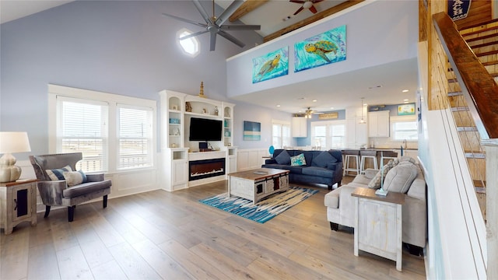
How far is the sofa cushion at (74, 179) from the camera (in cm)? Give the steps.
Opposite edges: (63, 176), (86, 176)
True size ≈ 37.2 cm
Size in pixels = 86 - 63 = 23 px
Focal length ≈ 190 px
Depth = focal length · true size / size in pixels = 190 · 37.2 / 23 = 307.3 cm
